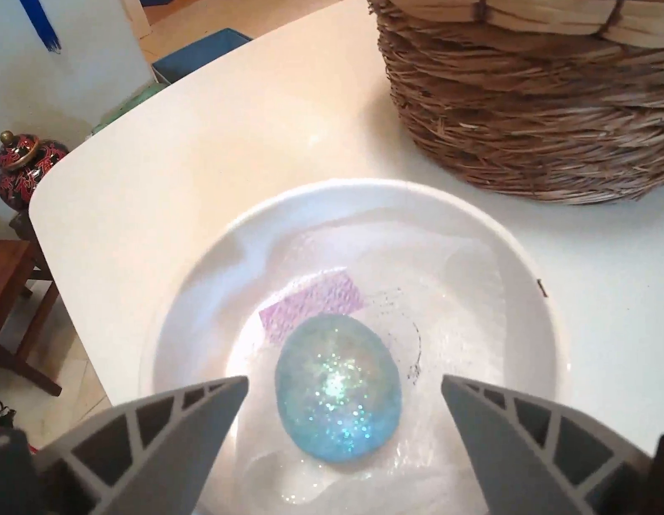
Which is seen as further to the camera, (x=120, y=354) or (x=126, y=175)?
(x=126, y=175)

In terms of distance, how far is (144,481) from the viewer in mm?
70

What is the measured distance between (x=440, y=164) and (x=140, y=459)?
21.3cm

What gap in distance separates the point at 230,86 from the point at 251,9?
2465 mm

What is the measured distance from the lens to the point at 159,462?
0.246 feet

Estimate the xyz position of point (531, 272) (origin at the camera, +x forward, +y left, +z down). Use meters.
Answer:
(0.130, -0.066, 0.005)

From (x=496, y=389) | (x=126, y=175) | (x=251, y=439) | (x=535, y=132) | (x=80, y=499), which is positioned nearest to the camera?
(x=80, y=499)

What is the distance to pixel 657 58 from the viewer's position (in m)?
0.123

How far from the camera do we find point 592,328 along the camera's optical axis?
6.69 inches

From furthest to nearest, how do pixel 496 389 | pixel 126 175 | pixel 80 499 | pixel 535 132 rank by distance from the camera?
pixel 126 175, pixel 535 132, pixel 496 389, pixel 80 499

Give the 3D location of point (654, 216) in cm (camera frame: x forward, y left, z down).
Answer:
(20.0, -17.5, -2.3)

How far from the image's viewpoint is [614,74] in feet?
0.445

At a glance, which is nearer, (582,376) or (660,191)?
(582,376)

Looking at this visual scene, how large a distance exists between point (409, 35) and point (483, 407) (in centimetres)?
15.8

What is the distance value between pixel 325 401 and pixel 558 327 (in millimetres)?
74

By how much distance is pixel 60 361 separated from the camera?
107.2cm

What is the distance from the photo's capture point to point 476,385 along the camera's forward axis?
0.099 meters

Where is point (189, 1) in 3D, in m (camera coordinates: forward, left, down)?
(2.603, 0.969, -1.738)

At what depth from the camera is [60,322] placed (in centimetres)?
115.3

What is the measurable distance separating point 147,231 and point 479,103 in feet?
0.644

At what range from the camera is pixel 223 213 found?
0.242m

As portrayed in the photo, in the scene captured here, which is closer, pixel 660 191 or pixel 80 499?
pixel 80 499

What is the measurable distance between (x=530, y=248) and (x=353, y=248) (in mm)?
92
